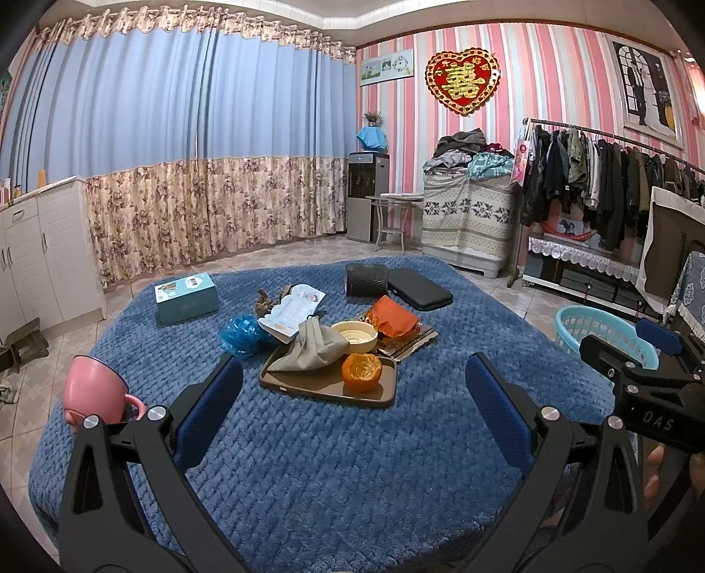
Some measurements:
direction to move the teal box at x=182, y=299 to reach the clothes rack at x=527, y=122, left or right: right
direction to move the teal box at x=182, y=299 to reach the black case at x=412, y=287, left or right: right
the depth move for the dark roll to reach the tray at x=324, y=382, relative to the camera, is closer
The side of the image the clothes rack at x=527, y=122 must move toward to reach the dark roll is the left.
Along the image's vertical axis, the clothes rack at x=527, y=122 is displaced from the tray at x=324, y=382 in this direction: up.
If the clothes rack at x=527, y=122 were picked up and set down at the tray at x=324, y=382, it would have traveled across the image to the left.
toward the clothes rack at x=527, y=122, the camera-relative depth direction for the black case at x=412, y=287: farther
the depth move for the clothes rack at x=527, y=122 to reach the teal box at x=182, y=299, relative to the camera, is closer
